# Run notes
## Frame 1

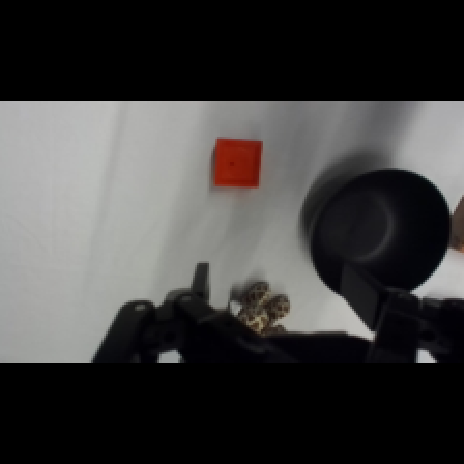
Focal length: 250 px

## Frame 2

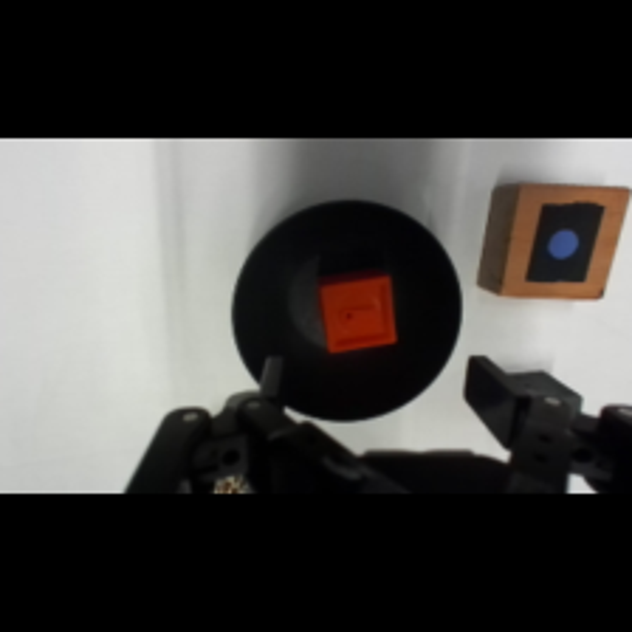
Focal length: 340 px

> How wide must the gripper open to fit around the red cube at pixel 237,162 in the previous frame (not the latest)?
About 6 cm.
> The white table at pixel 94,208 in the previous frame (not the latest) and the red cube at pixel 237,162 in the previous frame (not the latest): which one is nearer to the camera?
the red cube
